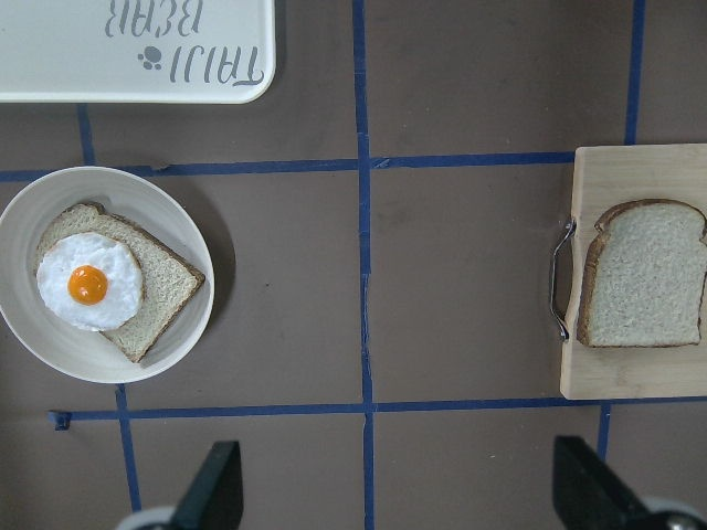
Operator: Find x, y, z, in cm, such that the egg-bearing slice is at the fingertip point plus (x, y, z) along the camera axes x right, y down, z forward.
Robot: -24.6, -4.8, 29.2
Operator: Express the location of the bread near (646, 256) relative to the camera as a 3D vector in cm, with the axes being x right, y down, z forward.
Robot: 25.8, -0.7, 45.4
